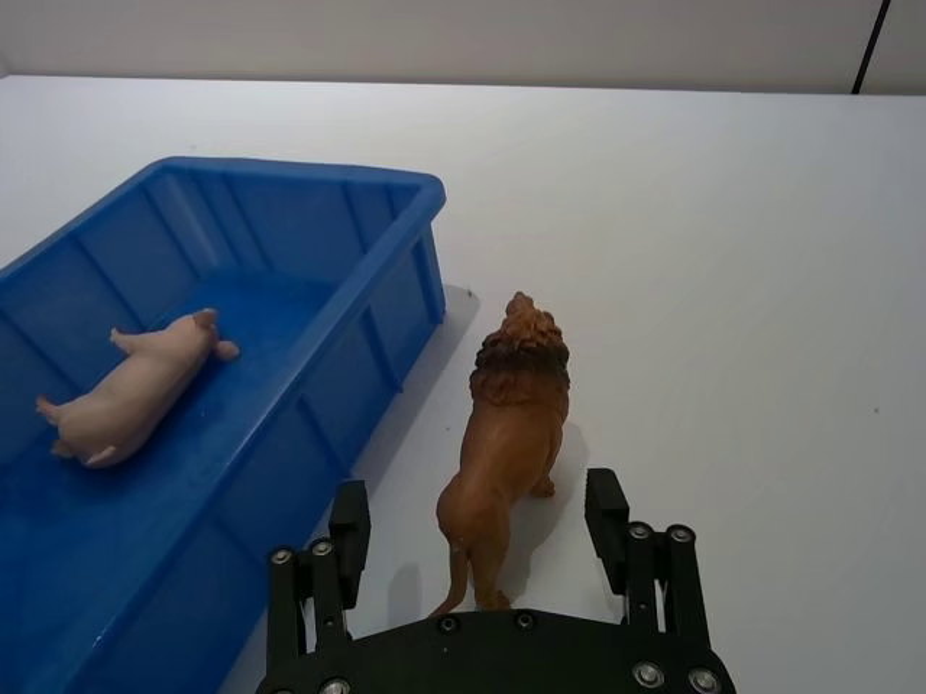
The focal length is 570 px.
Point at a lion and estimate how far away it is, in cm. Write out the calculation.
Position in the image: (518, 382)
Opposite edges: (474, 582), (544, 311)
Apparent span = sqrt((544 - 474)^2 + (582 - 311)^2) = 280 px
Real span ≈ 8.8 cm
Distance = focal length * real span / apparent span = 570 * 8.8 / 280 = 17.9 cm
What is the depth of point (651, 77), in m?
0.446
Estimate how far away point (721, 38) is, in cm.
40.9
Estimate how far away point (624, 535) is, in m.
0.148
